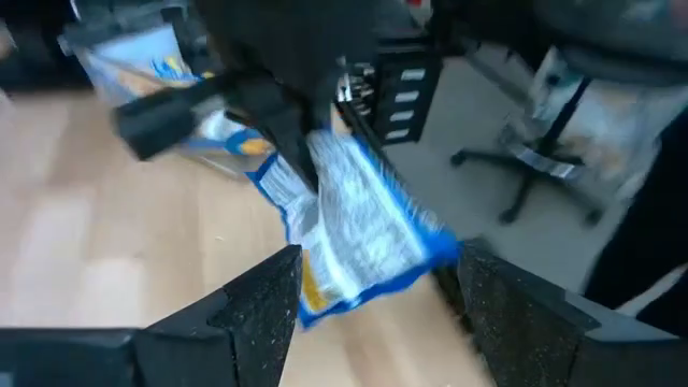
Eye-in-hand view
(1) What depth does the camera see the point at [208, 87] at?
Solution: 183 mm
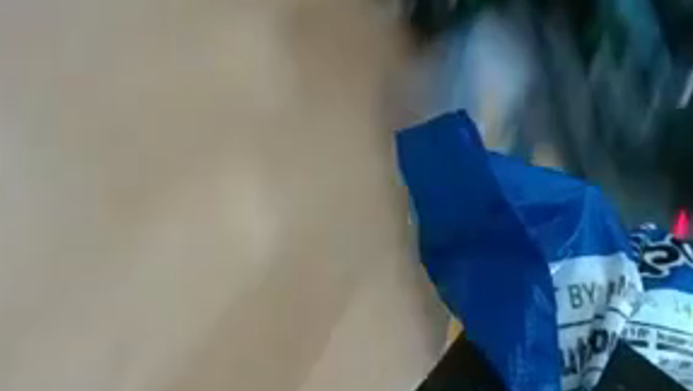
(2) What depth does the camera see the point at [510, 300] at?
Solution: 86 mm
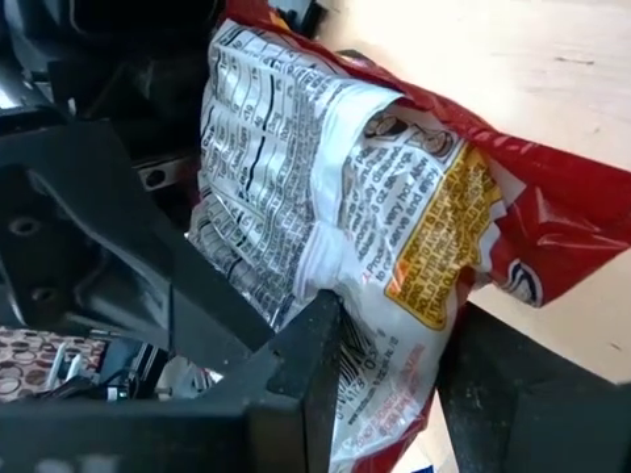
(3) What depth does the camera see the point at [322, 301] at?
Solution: 94 mm
